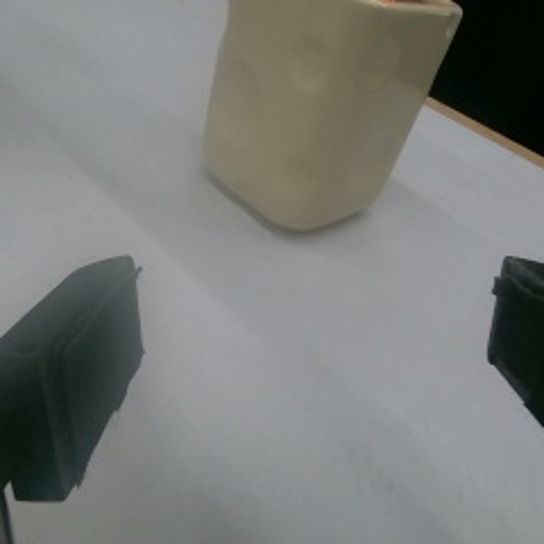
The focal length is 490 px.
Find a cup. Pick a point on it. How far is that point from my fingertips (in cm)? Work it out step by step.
Where the fingertips would meet: pixel (314, 300), depth ~ 11.2 cm
Cup: pixel (323, 107), depth ~ 19.4 cm
Forward = object depth - fingertip depth = 19.4 - 11.2 = 8.2 cm
Right of the fingertips ~ 1.0 cm
Down from the fingertips ~ -7.1 cm
Total distance = sqrt(forward**2 + right**2 + down**2) = sqrt(8.2**2 + 1.0**2 + (-7.1)**2) = 10.9 cm
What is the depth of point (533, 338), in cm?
8.3
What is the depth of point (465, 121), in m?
0.51
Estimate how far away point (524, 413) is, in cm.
19.4
